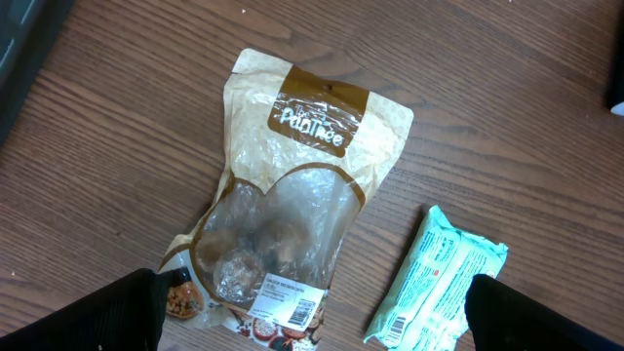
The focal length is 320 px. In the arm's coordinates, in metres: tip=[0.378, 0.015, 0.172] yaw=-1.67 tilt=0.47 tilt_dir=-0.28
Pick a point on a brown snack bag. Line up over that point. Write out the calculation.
Brown snack bag: at (317, 132)
Spot straight below the gripper: (293, 221)
Offset right in the image ≈ 0.018 m
Offset up in the image ≈ 0.070 m
Image right, in the arm's axes = (cos(yaw), sin(yaw)) = (cos(-1.67), sin(-1.67)) = (-0.099, -0.995)
Image up, in the arm's axes = (-sin(yaw), cos(yaw)) = (0.995, -0.099)
Move = offset right × image right + offset up × image up = 0.018 × (-0.099, -0.995) + 0.070 × (0.995, -0.099) = (0.068, -0.025) m
Goal = tip + move = (0.378, 0.015) + (0.068, -0.025) = (0.446, -0.010) m
Length of the move = √(0.068² + (-0.025)²) = 0.072 m
Lined up already (within 0.02 m)? 0.072 ≥ 0.02, so no
